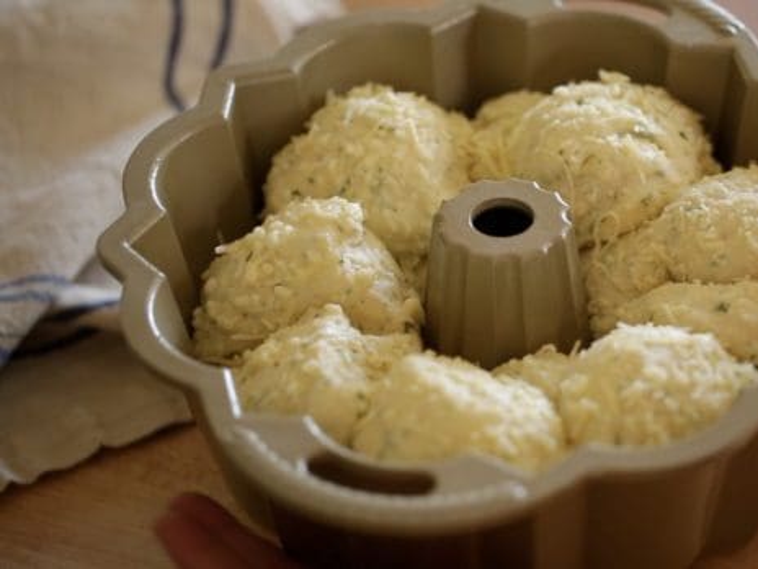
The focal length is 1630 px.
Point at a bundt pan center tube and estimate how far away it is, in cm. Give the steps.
Position in the image: (503, 275)
Endpoints: (499, 363), (508, 180)
Size in pixels = √((508 - 499)² + (363 - 180)²) = 183 px
Real size ≈ 6.0 cm
Distance = focal length · real size / size in pixels = 1630 · 6.0 / 183 = 53.4 cm
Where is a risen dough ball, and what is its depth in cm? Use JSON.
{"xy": [642, 386], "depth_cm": 48.8}
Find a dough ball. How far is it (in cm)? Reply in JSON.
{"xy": [717, 241], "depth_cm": 53.9}
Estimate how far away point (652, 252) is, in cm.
54.9
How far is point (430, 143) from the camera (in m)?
0.58
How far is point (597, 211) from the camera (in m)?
0.56
